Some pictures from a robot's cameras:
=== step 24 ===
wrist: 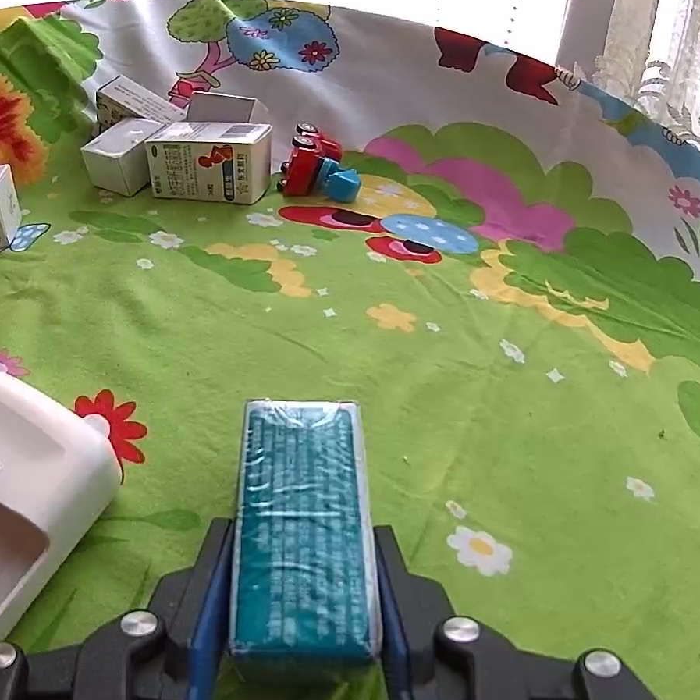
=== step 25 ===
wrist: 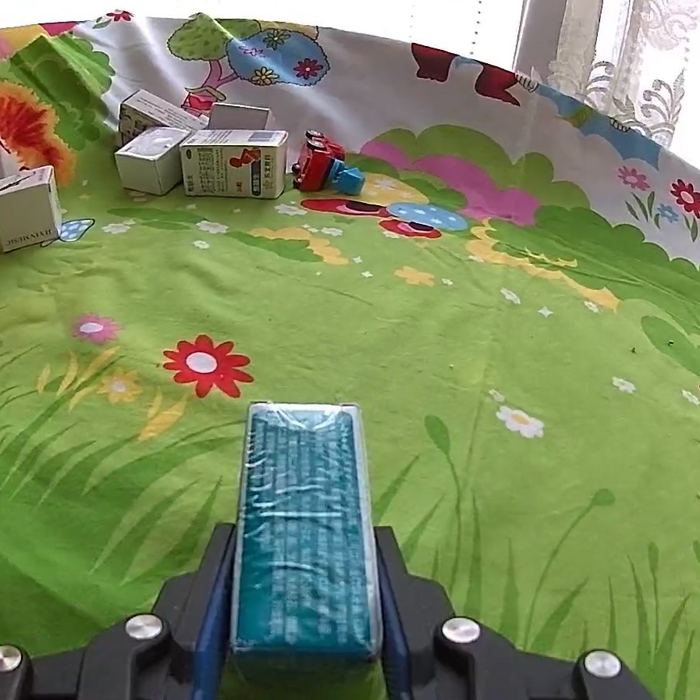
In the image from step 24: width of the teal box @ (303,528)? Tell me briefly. To fit around the teal box @ (303,528), the fingers should spread 3.0 cm.
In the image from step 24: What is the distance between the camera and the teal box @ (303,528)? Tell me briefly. The estimated depth of the teal box @ (303,528) from the camera is 10.1 cm.
